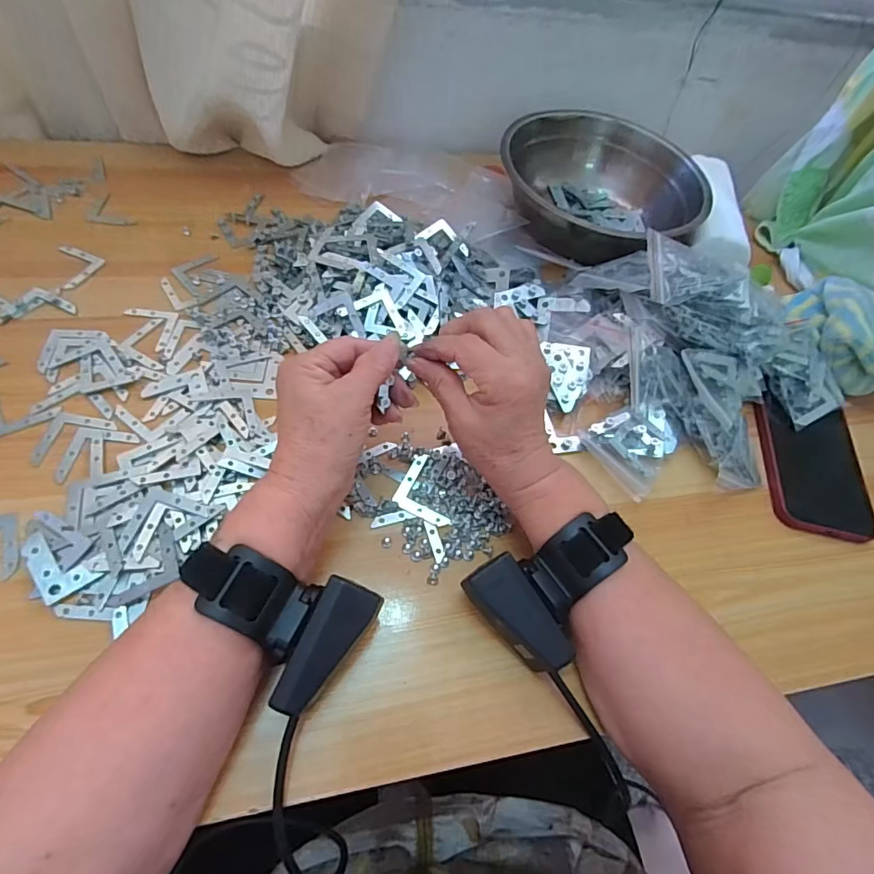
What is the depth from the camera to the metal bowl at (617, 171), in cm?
51.5
